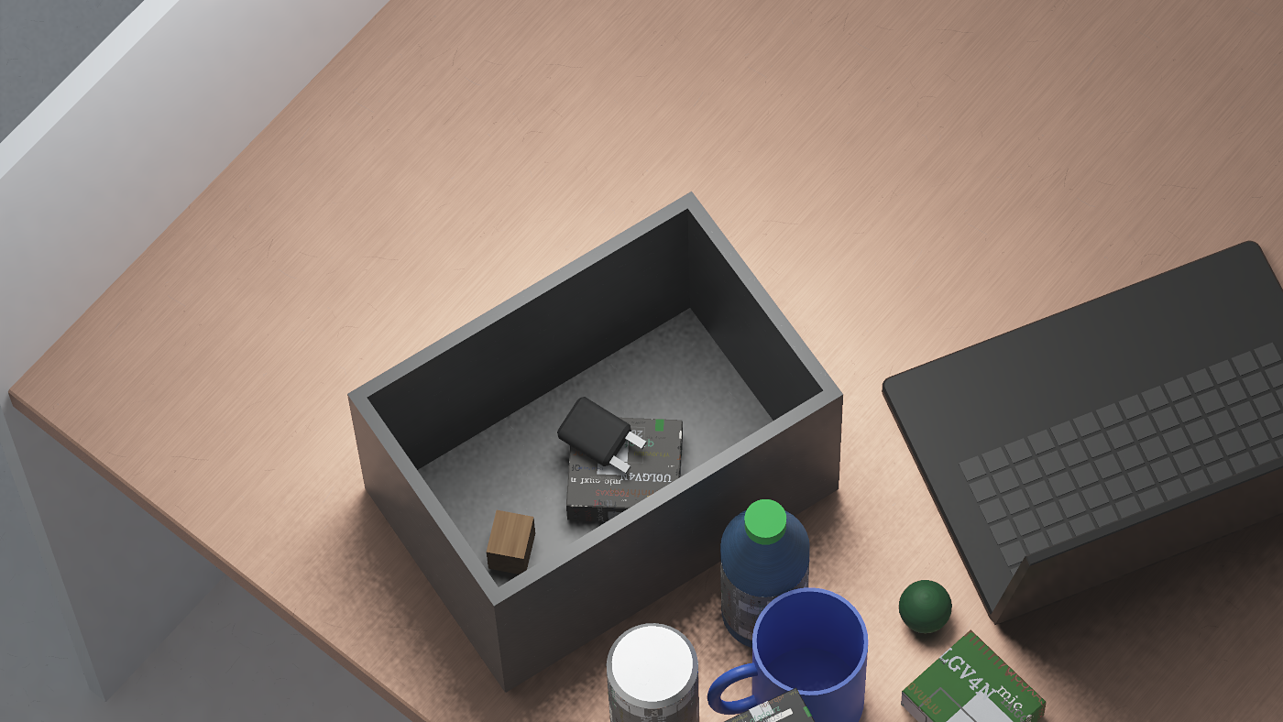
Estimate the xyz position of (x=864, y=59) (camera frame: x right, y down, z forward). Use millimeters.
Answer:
(178, -240, 3559)

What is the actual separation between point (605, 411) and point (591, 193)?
0.723 ft

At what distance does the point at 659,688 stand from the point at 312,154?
585 mm

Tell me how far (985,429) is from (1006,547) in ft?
0.325

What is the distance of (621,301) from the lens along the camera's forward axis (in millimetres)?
3380

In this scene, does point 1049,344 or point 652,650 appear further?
point 1049,344

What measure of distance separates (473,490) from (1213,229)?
61.4cm

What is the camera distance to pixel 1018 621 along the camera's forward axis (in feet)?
10.987

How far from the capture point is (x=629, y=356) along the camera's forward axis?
11.308 ft

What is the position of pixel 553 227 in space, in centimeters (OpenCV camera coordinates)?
(-6.9, -10.4, 350.0)

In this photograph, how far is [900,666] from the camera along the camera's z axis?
333.5cm

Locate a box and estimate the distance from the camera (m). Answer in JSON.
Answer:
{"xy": [971, 688], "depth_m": 3.295}

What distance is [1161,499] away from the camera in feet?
11.073

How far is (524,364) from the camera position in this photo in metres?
3.367

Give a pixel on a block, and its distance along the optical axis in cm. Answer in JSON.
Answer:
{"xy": [510, 542], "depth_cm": 334.7}

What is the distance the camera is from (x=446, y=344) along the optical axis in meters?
3.269

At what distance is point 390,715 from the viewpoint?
401.5 cm
